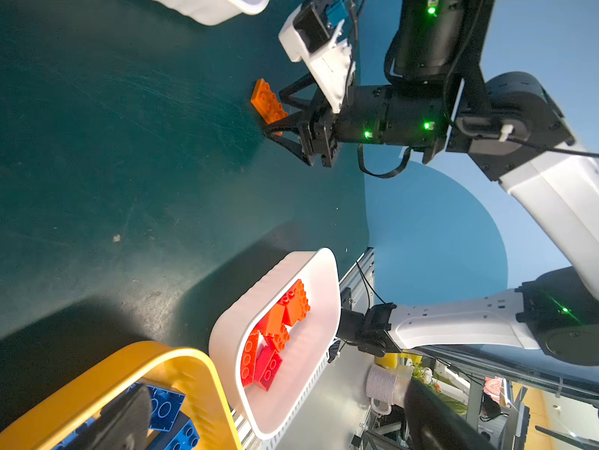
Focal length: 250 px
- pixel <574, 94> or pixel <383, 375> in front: pixel <574, 94>
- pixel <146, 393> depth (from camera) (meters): 0.080
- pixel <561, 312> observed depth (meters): 0.323
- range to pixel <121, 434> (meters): 0.065
